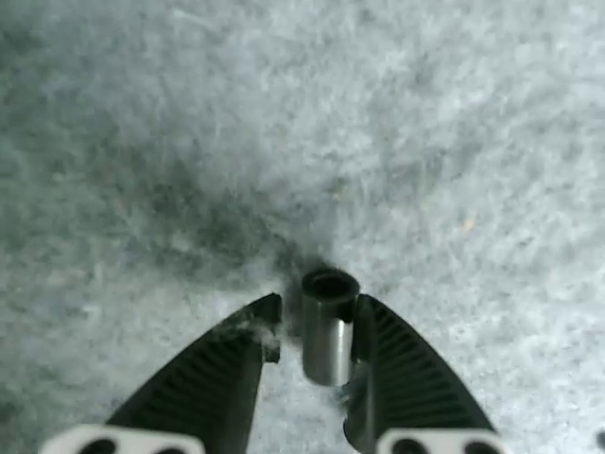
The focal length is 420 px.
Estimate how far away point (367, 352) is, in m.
0.104
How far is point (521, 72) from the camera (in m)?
0.110
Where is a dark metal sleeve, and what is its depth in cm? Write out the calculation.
Location: (330, 326)
Edges: (330, 269), (330, 386)
Size in pixels = 386 - 269 = 117 px
Actual size ≈ 3.4 cm
Distance = focal length * actual size / size in pixels = 420 * 3.4 / 117 = 12.2 cm
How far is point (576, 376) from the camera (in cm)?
15.4
